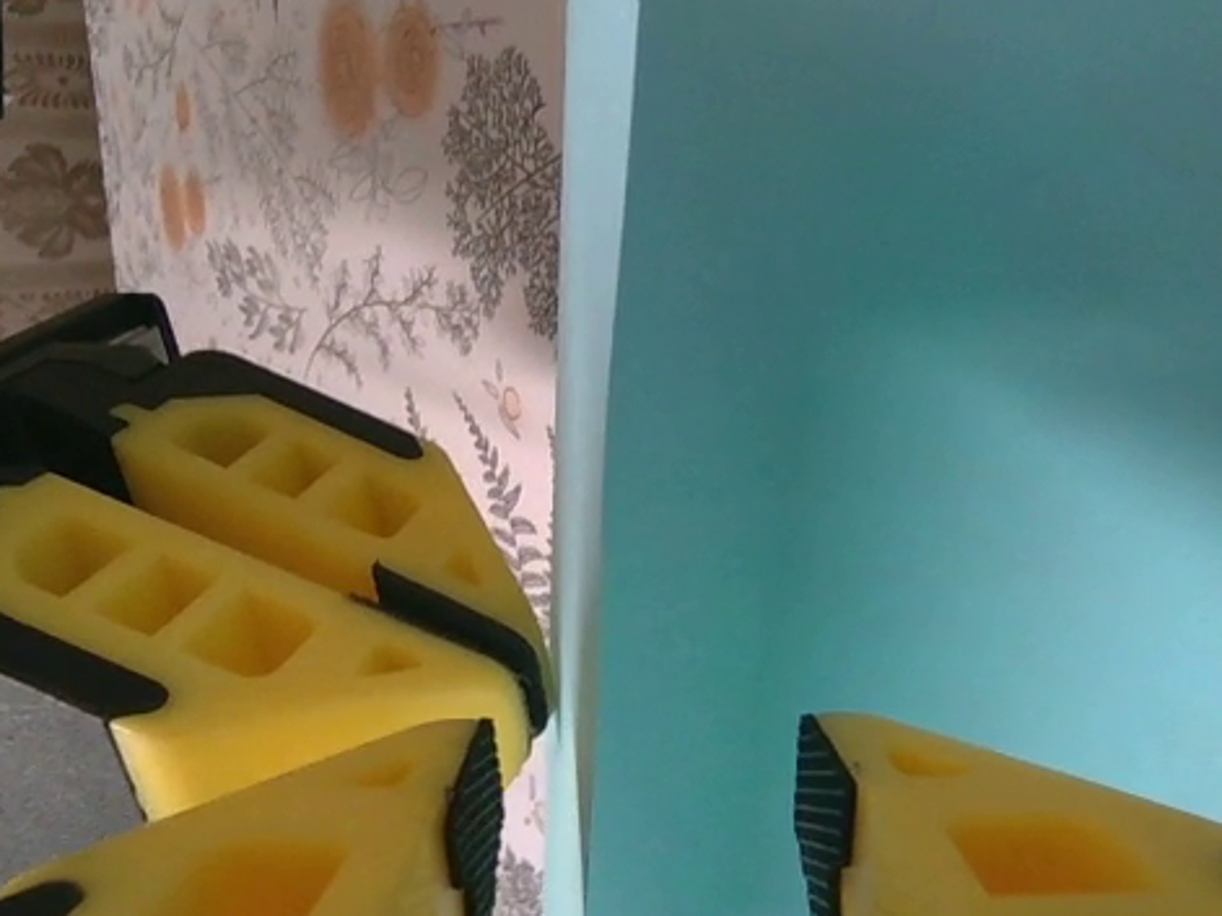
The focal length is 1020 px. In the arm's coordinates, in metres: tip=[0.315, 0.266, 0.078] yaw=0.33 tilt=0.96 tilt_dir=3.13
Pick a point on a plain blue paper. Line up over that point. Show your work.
Plain blue paper: at (1036, 408)
Going straight down, the gripper lands at: (1049, 595)
Offset right in the image ≈ -0.003 m
Offset up in the image ≈ 0.024 m
Image right, in the arm's axes = (cos(yaw), sin(yaw)) = (cos(0.33), sin(0.33)) = (0.946, 0.324)
Image up, in the arm's axes = (-sin(yaw), cos(yaw)) = (-0.324, 0.946)
Move = offset right × image right + offset up × image up = -0.003 × (0.946, 0.324) + 0.024 × (-0.324, 0.946) = (-0.011, 0.022) m
Goal = tip + move = (0.315, 0.266) + (-0.011, 0.022) = (0.304, 0.288) m
Length of the move = √((-0.011)² + 0.022²) = 0.025 m
Lined up before moving (within 0.02 m)? 0.025 ≥ 0.02, so no
